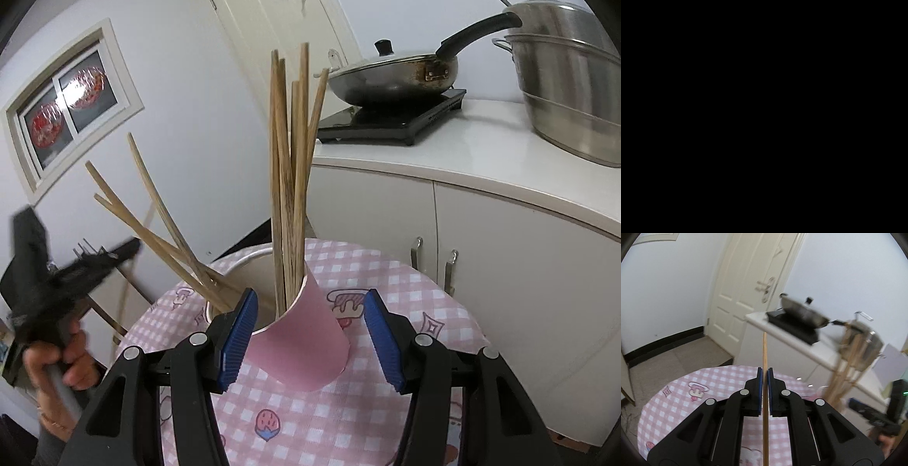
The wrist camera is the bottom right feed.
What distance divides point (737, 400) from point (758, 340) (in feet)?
1.497

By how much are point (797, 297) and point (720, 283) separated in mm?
949

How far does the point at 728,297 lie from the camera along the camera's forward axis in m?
1.143

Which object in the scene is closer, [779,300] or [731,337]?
[779,300]

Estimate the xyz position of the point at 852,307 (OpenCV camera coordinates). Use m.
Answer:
(0.681, -0.279, 0.631)

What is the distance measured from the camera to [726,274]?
105.8 cm

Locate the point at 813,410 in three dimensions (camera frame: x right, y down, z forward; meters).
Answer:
(0.033, 0.046, 0.061)

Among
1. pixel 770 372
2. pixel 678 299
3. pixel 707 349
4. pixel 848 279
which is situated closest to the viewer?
pixel 770 372

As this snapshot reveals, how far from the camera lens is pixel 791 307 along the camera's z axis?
0.523 metres

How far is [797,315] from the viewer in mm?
524

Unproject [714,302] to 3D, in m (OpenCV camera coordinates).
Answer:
(-0.655, -0.538, 1.265)

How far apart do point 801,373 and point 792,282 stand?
0.726 meters

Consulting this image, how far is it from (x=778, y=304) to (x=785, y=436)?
3.000 feet

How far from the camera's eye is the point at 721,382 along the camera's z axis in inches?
9.76

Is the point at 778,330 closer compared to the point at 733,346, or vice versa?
the point at 778,330

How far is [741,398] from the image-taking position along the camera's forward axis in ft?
0.231

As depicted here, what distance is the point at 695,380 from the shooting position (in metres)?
0.217

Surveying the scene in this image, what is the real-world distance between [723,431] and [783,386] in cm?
5.9

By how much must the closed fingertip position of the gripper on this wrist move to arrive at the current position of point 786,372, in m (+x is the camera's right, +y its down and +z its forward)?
(0.098, 0.102, 0.374)

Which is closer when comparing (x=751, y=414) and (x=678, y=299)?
(x=751, y=414)

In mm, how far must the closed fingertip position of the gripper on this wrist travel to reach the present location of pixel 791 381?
239

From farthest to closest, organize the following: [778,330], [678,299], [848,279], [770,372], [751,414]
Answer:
[678,299] > [848,279] > [778,330] > [770,372] > [751,414]

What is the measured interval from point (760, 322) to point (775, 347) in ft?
0.435

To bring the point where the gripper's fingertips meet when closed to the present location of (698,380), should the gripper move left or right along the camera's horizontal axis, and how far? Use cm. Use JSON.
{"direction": "left", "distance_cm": 16.1}

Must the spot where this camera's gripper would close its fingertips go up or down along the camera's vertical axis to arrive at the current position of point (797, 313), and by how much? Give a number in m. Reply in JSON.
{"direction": "up", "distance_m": 0.180}

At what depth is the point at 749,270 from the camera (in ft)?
3.050

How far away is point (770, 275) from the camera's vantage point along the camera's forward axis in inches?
33.63
